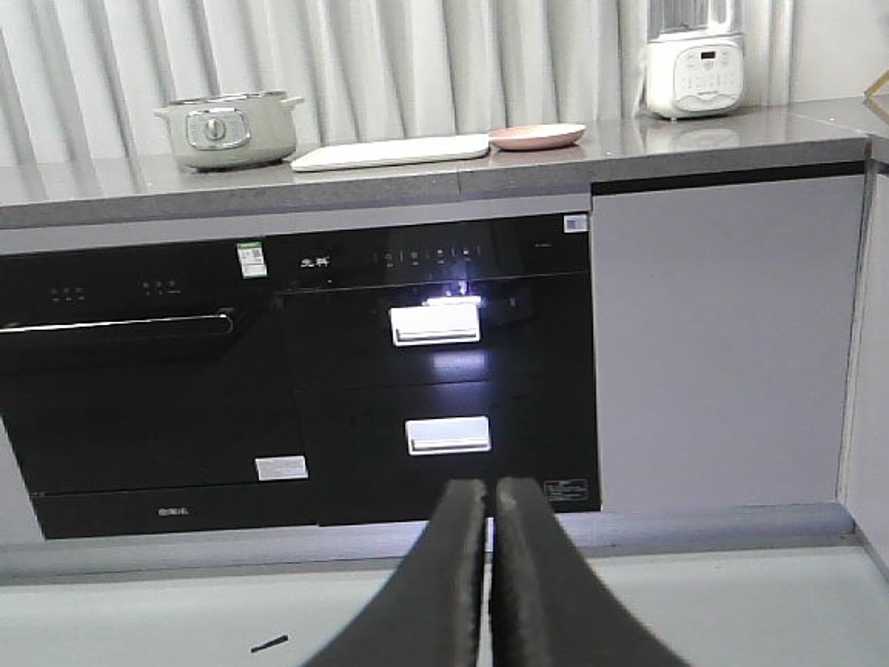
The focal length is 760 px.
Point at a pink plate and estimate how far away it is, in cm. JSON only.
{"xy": [549, 134], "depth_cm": 142.9}
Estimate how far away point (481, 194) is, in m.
1.33
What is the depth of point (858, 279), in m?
1.35
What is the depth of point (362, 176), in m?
1.35
